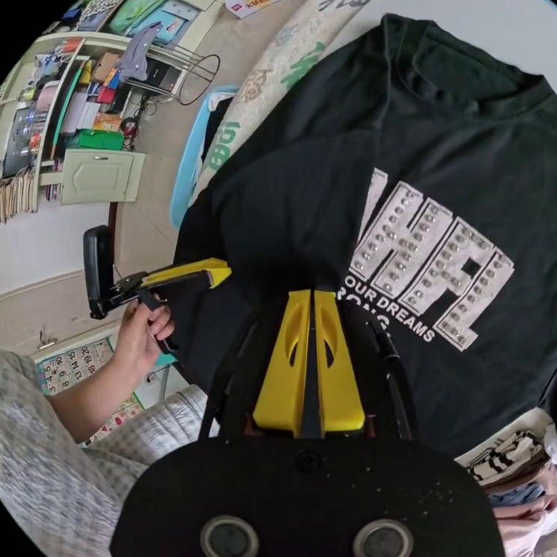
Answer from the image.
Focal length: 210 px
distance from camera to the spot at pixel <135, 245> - 183 centimetres
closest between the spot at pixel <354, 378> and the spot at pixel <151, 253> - The spot at pixel <354, 378>
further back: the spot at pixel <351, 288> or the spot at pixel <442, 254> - The spot at pixel <351, 288>
